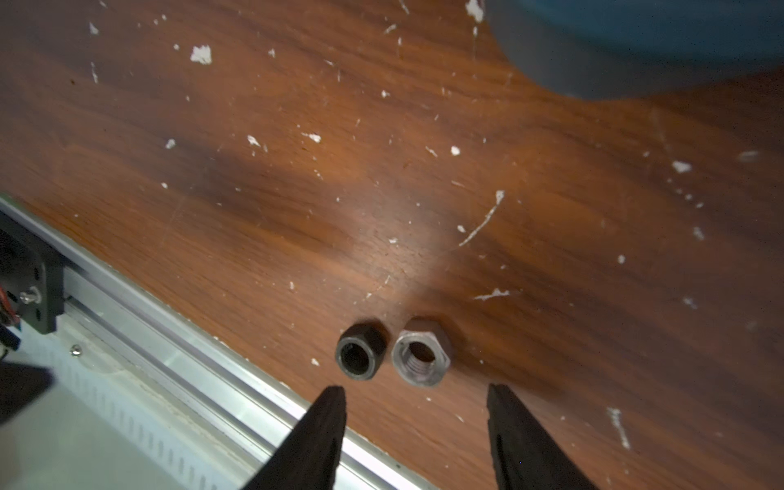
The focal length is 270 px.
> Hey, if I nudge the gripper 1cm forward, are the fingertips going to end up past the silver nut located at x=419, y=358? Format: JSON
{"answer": false}
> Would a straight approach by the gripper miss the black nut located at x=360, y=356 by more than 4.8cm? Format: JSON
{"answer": false}
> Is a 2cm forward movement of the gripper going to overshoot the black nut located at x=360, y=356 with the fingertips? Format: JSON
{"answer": false}
